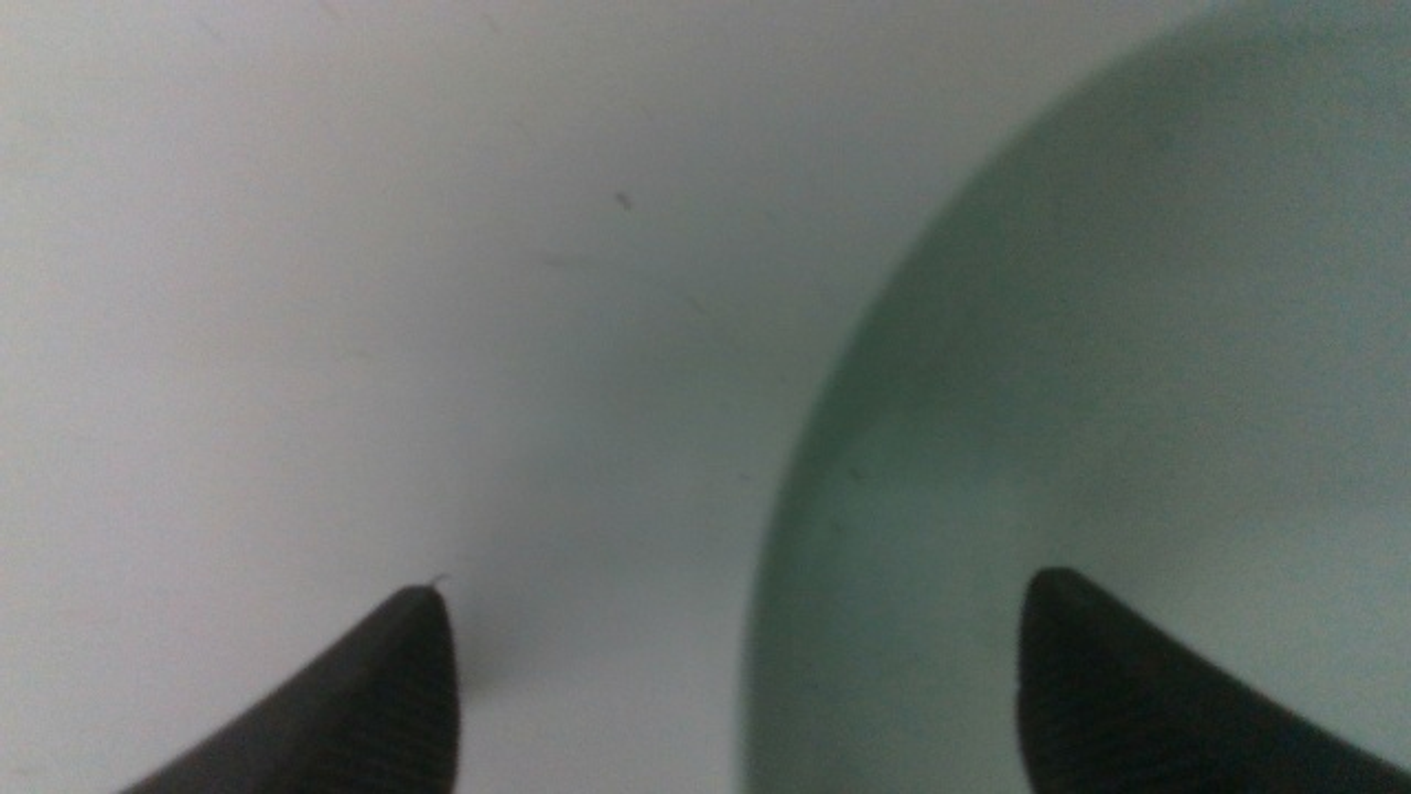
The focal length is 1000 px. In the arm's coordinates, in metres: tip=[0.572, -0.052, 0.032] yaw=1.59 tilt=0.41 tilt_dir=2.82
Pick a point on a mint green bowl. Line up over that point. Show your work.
Mint green bowl: at (1103, 420)
Spot straight below the gripper: (709, 615)
Error right in the picture ≈ 0.062 m
Error up in the picture ≈ 0.026 m
Picture right, in the arm's axes = (cos(yaw), sin(yaw)) = (cos(1.59), sin(1.59)) = (-0.019, 1.000)
Picture up, in the arm's axes = (-sin(yaw), cos(yaw)) = (-1.000, -0.019)
Move = error right * picture right + error up * picture up = 0.062 * (-0.019, 1.000) + 0.026 * (-1.000, -0.019) = (-0.027, 0.062) m
Goal = tip + move = (0.572, -0.052) + (-0.027, 0.062) = (0.545, 0.010) m
Length of the move = sqrt((-0.027)^2 + 0.062^2) = 0.068 m
Lined up to begin with (within 0.02 m)? 0.068 >= 0.02, so no
